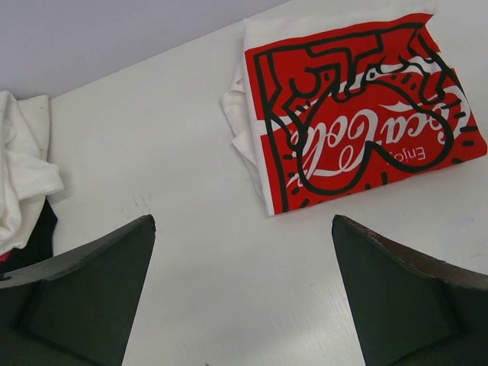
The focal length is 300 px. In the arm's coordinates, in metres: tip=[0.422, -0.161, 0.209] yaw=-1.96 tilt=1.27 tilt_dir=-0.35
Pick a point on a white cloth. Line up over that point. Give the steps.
White cloth: at (29, 178)
Spot straight below the gripper: (269, 269)
Gap right in the image ≈ -0.274 m
Gap up in the image ≈ 0.098 m
Image right, in the arm's axes = (cos(yaw), sin(yaw)) = (cos(-1.96), sin(-1.96)) = (-0.379, -0.925)
Image up, in the arm's axes = (-sin(yaw), cos(yaw)) = (0.925, -0.379)
Move = gap right × image right + gap up × image up = -0.274 × (-0.379, -0.925) + 0.098 × (0.925, -0.379) = (0.194, 0.216) m
Goal = tip + move = (0.422, -0.161) + (0.194, 0.216) = (0.616, 0.055) m
Length of the move = √(0.194² + 0.216²) = 0.290 m
Already lined up (within 0.02 m)? 0.290 ≥ 0.02, so no
